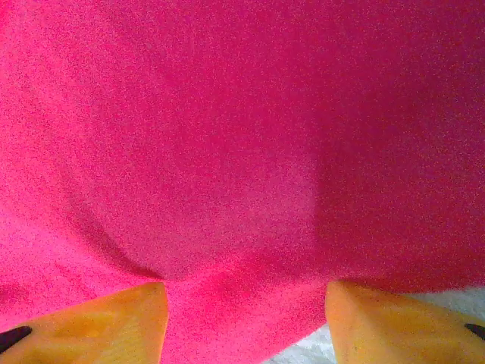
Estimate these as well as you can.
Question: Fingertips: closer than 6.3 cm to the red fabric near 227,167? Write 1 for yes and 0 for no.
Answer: 1

